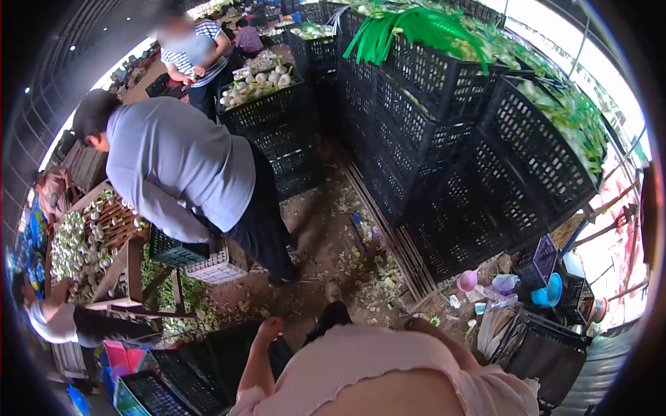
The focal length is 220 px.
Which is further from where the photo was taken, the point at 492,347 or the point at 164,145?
the point at 492,347

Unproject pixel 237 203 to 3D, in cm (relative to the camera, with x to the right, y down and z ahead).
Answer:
(-26.3, -3.5, 57.5)

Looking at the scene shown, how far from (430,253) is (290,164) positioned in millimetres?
1098

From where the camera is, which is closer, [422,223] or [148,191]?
[148,191]

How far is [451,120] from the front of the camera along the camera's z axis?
1.949 feet

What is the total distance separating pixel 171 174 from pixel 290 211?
4.173 ft

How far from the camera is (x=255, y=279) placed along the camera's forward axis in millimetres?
1461

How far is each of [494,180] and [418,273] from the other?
86.0 cm

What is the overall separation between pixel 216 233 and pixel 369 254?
1042mm

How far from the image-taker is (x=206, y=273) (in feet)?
4.03

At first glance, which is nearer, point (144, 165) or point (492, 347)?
point (144, 165)

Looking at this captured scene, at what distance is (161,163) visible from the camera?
0.40 meters

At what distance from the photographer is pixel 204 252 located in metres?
1.02

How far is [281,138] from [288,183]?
422mm

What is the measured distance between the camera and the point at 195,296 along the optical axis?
144.5 centimetres

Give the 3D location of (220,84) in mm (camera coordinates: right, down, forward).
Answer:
(-803, -960, 1209)

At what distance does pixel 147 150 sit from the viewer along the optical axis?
1.174ft

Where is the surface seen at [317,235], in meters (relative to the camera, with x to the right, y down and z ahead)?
(-0.090, 0.150, 1.623)

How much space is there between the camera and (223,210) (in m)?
0.57

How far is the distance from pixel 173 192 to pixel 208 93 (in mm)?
1484

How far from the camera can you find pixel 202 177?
498 mm
